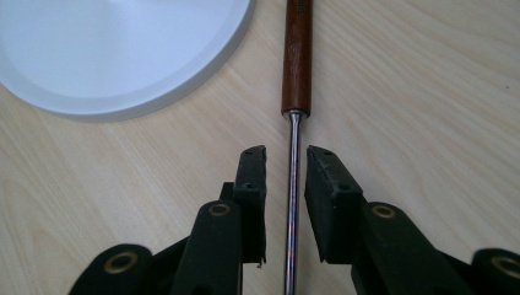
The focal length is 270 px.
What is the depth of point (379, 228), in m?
0.062
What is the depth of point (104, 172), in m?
0.170
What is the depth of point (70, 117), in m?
0.177
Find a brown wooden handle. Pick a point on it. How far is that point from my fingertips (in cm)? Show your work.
Where the fingertips would meet: at (280, 162), depth ≈ 11.2 cm
Brown wooden handle: at (297, 89), depth ≈ 15.6 cm
Ahead = object depth − fingertip depth = 15.6 − 11.2 = 4.4 cm
Right of the fingertips ≈ 1.3 cm
Down from the fingertips ≈ -4.1 cm
Straight-line distance = √(ahead² + right² + down²) = √(4.4² + 1.3² + (-4.1)²) = 6.2 cm
